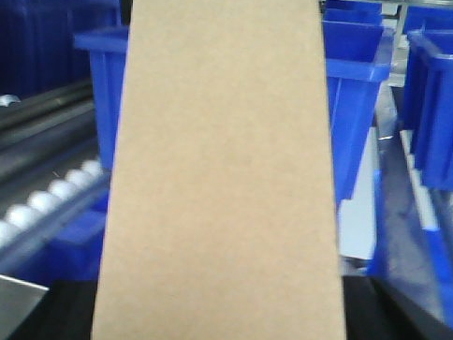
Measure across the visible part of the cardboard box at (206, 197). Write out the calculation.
True span ≈ 4.5 cm
Endpoints: (110, 197), (333, 197)
Span in the image = 333 - 110 = 223 px
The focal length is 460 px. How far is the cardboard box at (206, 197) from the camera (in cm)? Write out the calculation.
Depth = focal length * true span / span in the image = 460 * 4.5 / 223 = 9.3 cm
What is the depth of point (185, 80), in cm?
10.2
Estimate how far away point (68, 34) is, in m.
0.87
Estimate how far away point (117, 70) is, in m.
0.56
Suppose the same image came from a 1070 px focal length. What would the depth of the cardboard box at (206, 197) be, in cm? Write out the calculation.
Depth = focal length * true span / span in the image = 1070 * 4.5 / 223 = 21.6 cm
